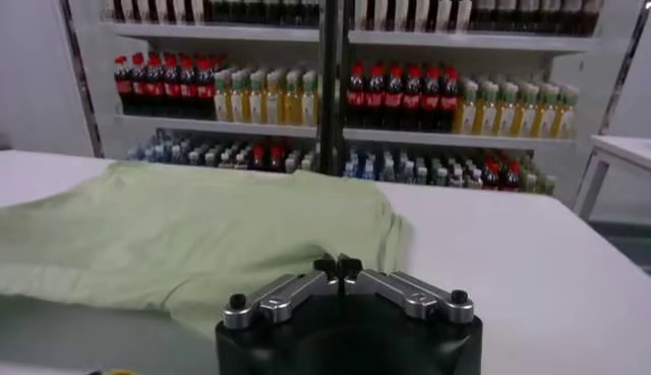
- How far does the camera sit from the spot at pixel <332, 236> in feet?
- 1.5 feet.
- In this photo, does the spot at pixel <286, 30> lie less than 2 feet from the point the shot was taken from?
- No.
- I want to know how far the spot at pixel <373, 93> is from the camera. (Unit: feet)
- 4.3 feet.
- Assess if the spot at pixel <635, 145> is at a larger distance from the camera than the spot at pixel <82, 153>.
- No.
